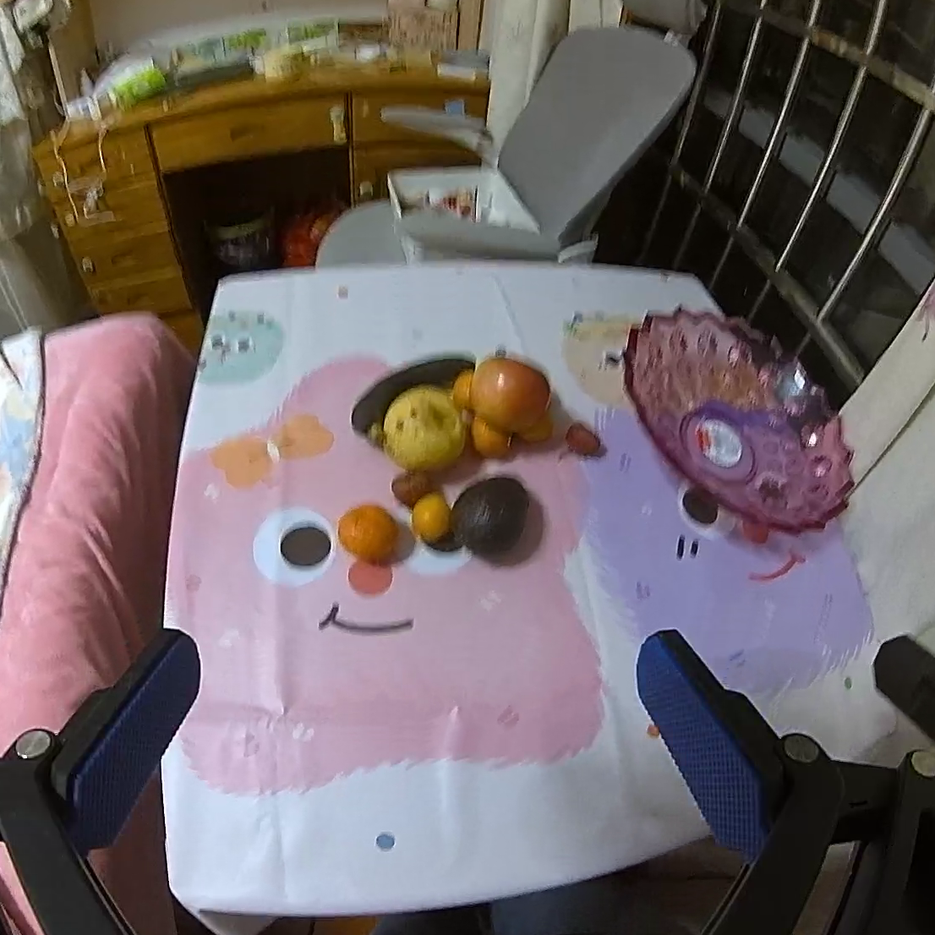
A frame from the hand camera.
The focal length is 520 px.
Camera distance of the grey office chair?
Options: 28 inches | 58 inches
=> 28 inches
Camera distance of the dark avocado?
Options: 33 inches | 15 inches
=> 15 inches
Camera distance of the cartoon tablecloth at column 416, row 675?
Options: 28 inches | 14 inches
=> 14 inches
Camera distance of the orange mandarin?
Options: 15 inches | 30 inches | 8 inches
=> 15 inches
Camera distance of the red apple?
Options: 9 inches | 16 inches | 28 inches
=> 16 inches
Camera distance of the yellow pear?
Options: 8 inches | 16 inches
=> 16 inches
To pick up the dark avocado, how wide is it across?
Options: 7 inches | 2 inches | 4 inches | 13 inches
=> 2 inches
